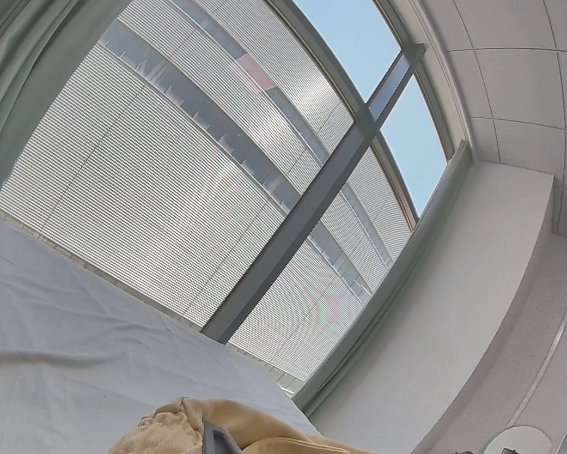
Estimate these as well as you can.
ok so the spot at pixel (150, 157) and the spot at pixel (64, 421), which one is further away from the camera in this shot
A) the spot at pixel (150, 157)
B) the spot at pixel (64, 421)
A
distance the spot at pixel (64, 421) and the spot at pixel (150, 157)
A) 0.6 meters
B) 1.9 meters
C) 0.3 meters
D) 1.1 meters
D
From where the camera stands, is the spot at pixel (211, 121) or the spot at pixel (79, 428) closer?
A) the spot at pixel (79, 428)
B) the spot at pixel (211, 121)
A
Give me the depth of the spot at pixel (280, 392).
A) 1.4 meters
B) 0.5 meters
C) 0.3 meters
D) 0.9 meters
A
